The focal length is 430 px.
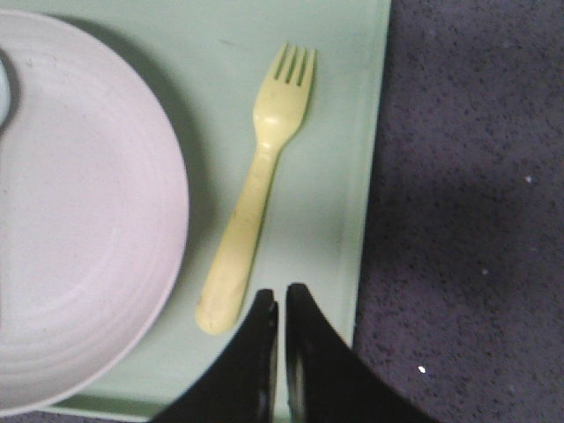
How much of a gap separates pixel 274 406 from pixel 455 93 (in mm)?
203

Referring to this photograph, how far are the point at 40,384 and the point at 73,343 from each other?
0.022 meters

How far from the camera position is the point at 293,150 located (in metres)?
0.232

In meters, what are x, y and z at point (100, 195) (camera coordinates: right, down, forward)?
(-0.095, -0.003, 0.230)

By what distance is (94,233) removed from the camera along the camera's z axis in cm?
22.9

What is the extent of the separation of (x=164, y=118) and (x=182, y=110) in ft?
0.101

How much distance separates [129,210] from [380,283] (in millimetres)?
138

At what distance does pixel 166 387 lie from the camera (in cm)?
22.9

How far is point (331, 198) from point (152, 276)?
9.9 centimetres

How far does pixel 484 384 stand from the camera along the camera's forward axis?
22.8 cm

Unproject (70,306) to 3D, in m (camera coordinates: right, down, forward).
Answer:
(-0.109, 0.055, 0.228)

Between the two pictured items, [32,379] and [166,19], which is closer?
[32,379]

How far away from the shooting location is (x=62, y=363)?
215mm

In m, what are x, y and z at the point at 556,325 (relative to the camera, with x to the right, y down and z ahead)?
(0.144, 0.065, 0.228)

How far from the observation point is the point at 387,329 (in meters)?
0.230

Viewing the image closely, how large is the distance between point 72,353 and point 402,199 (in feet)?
0.607

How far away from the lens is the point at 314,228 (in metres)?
0.230

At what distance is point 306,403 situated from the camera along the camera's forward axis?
0.222 ft

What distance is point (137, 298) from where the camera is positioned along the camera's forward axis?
216mm
